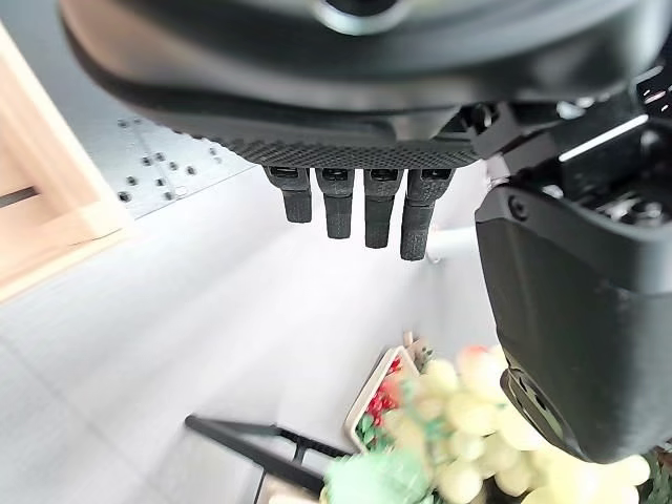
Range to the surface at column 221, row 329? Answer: 905 millimeters
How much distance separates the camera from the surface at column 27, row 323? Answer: 597 millimeters
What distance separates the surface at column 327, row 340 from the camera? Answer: 1241 millimeters
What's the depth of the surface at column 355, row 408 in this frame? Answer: 1349 millimeters
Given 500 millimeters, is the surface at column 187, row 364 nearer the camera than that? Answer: nope
